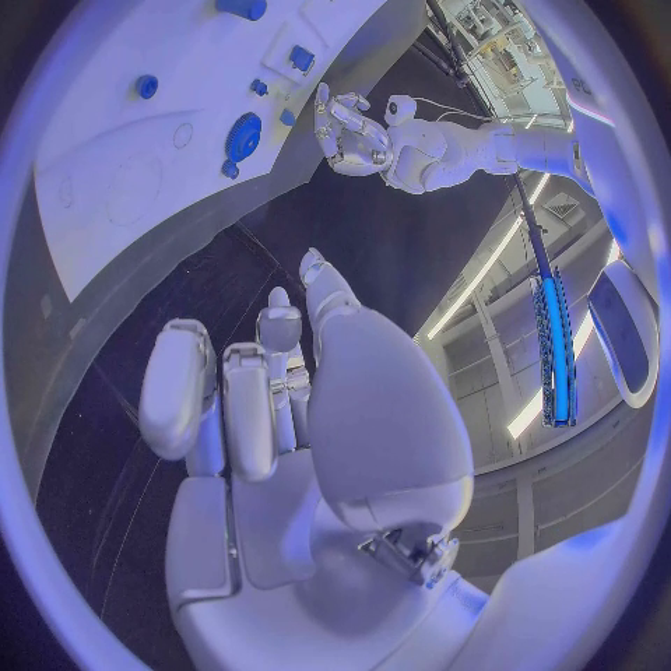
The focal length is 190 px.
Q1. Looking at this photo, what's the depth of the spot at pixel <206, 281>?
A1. I'd say 664 mm.

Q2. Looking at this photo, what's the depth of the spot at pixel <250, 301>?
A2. I'd say 799 mm.

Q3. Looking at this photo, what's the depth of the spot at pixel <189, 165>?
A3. I'd say 142 mm.

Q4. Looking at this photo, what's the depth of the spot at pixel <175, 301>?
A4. I'd say 567 mm.

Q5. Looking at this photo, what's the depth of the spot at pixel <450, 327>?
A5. I'd say 2894 mm.

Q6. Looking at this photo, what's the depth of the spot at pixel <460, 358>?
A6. I'd say 2575 mm.

